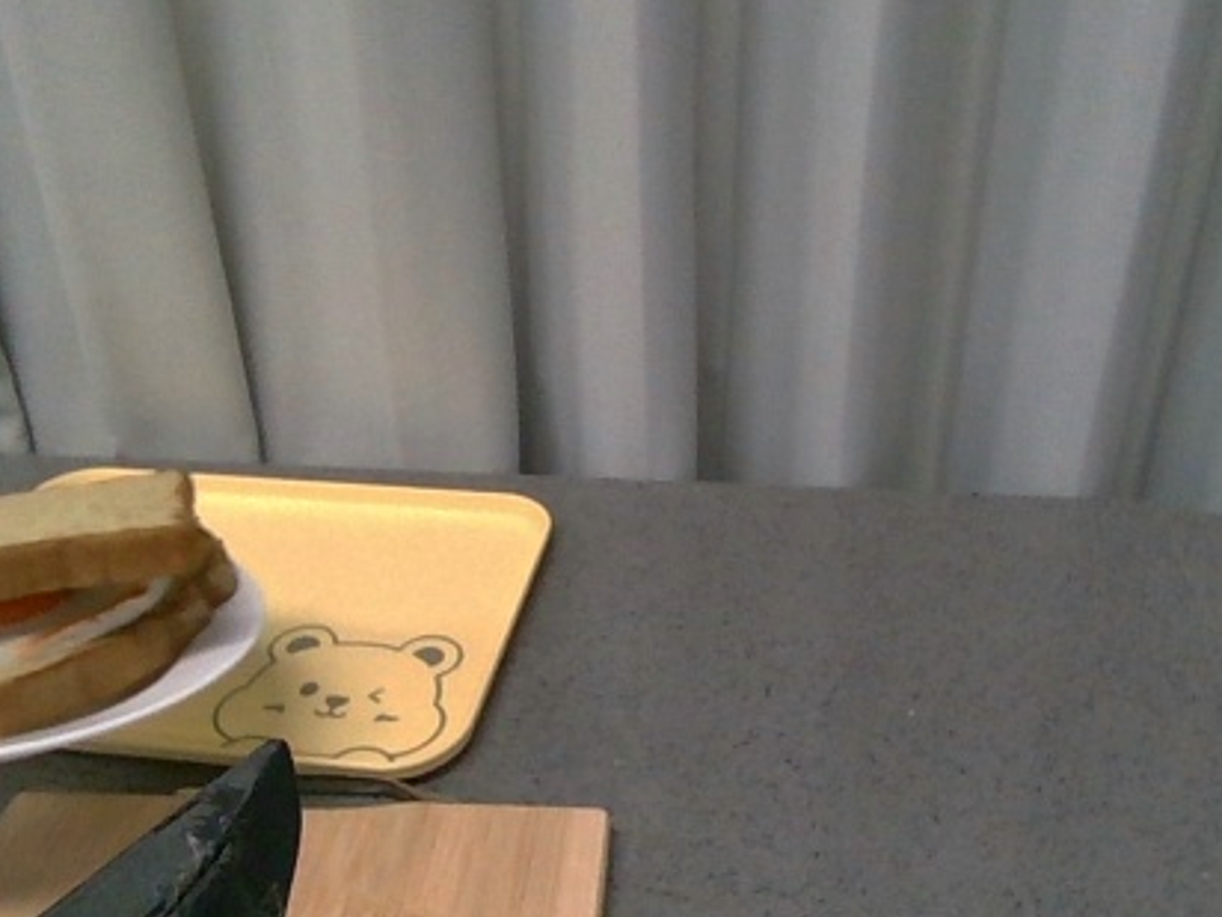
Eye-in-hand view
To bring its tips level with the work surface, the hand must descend 27.7 cm.
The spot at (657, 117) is 21.5 cm above the work surface.
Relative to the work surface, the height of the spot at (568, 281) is 12.0 cm.
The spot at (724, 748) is 0.0 cm above the work surface.
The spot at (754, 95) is 22.1 cm above the work surface.
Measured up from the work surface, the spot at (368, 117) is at 21.8 cm.
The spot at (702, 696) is 0.0 cm above the work surface.
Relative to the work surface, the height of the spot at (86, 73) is 24.1 cm.
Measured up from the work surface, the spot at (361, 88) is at 23.3 cm.
